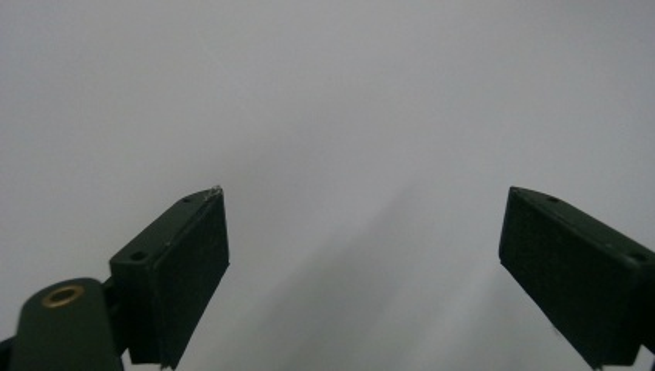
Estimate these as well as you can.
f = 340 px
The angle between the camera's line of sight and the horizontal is 59 degrees.
